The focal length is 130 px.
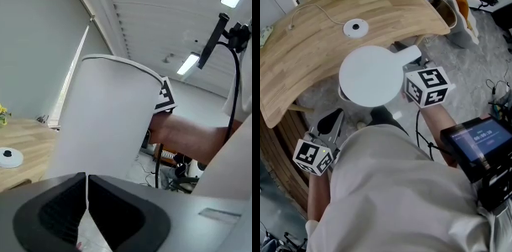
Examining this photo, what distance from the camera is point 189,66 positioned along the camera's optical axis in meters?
2.753

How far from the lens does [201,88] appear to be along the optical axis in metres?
4.258

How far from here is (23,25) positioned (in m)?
0.740

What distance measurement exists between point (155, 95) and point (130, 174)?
8.362 feet

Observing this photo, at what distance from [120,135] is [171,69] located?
4506 millimetres

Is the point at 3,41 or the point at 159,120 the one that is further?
the point at 3,41

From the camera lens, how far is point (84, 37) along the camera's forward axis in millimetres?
1812

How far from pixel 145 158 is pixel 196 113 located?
220.7 cm

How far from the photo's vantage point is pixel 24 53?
0.901 m

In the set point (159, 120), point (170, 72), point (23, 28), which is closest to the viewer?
point (159, 120)

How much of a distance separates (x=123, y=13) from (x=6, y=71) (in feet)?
7.804

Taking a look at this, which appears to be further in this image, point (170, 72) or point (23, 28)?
point (170, 72)

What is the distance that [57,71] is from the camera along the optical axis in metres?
1.525

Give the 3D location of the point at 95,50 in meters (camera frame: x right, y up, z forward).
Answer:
(-0.569, 1.585, 2.348)

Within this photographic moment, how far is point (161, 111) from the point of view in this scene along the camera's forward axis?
27.3 centimetres

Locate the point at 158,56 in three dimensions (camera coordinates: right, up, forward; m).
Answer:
(1.014, 1.940, 3.455)

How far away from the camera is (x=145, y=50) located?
3.280 metres

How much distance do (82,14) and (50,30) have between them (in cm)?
81.3

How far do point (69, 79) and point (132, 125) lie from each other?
210.2 cm

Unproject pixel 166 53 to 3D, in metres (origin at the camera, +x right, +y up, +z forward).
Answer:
(1.148, 1.872, 3.164)

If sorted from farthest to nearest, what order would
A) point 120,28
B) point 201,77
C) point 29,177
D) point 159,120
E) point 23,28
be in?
point 201,77
point 120,28
point 23,28
point 29,177
point 159,120

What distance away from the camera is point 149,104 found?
16.0 centimetres

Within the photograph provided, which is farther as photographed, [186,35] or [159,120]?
[186,35]
